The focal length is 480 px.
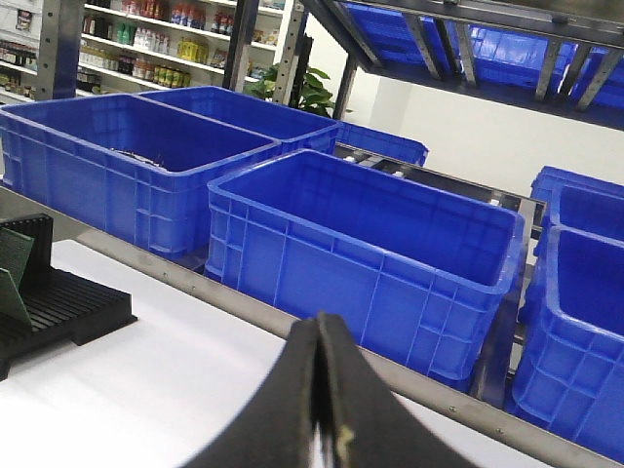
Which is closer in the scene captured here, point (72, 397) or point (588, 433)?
point (72, 397)

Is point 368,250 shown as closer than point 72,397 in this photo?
No

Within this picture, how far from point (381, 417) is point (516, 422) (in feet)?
1.95

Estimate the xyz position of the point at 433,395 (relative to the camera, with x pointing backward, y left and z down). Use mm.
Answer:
(-614, -158, 219)

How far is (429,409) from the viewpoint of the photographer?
0.62m

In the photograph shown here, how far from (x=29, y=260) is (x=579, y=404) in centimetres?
71.5

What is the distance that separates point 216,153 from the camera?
104.2 centimetres

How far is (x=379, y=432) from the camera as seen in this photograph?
69 mm

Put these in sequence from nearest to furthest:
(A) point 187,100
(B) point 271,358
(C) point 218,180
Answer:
(B) point 271,358 → (C) point 218,180 → (A) point 187,100

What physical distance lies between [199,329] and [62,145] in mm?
393

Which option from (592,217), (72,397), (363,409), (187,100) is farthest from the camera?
(187,100)

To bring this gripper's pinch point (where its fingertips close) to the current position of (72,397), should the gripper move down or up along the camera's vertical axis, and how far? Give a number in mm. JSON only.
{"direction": "down", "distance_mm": 144}

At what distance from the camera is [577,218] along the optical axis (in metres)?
1.06

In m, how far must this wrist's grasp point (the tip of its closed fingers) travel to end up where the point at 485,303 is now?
0.49

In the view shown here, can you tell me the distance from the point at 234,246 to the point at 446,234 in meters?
0.39

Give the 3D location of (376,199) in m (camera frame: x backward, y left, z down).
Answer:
(-0.907, -0.128, -0.045)

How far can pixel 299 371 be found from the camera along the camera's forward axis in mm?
87

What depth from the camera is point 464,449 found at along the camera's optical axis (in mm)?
553

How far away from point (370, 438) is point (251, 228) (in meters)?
0.62

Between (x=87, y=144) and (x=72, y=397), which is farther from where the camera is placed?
(x=87, y=144)

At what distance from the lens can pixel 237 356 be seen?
0.62 m

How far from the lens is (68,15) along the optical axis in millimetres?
989

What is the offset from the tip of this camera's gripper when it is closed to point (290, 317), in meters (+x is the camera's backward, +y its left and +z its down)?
(-0.568, 0.030, 0.103)

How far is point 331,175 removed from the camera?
3.061 ft

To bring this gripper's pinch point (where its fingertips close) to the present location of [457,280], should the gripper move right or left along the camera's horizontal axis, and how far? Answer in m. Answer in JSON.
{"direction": "right", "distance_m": 0.170}

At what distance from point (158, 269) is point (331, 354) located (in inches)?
28.42

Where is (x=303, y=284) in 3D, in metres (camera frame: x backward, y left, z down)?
(-0.669, 0.007, 0.085)
